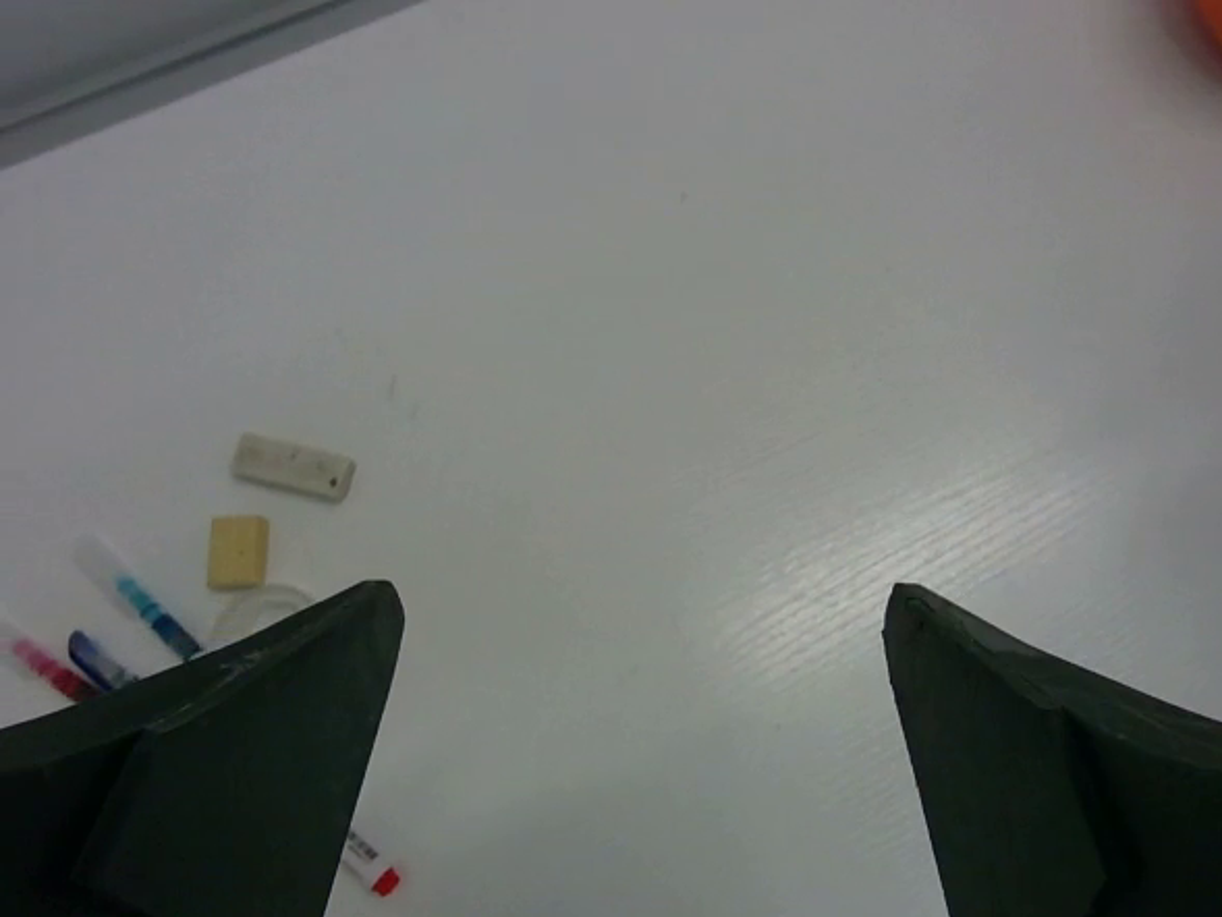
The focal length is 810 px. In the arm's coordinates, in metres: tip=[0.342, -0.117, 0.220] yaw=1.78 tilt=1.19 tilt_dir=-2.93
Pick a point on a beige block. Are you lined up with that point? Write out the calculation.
Beige block: at (237, 550)
Where the gripper would land if lowered vertically: (663, 693)
Gap right in the picture ≈ -0.193 m
Gap up in the picture ≈ 0.062 m
Picture right, in the arm's axes = (cos(yaw), sin(yaw)) = (cos(1.78), sin(1.78)) = (-0.208, 0.978)
Picture up, in the arm's axes = (-sin(yaw), cos(yaw)) = (-0.978, -0.208)
Move = gap right * picture right + gap up * picture up = -0.193 * (-0.208, 0.978) + 0.062 * (-0.978, -0.208) = (-0.020, -0.202) m
Goal = tip + move = (0.342, -0.117) + (-0.020, -0.202) = (0.322, -0.319) m
Distance to move = sqrt((-0.020)^2 + (-0.202)^2) = 0.203 m
Lined up (within 0.02 m)? 0.203 >= 0.02, so no
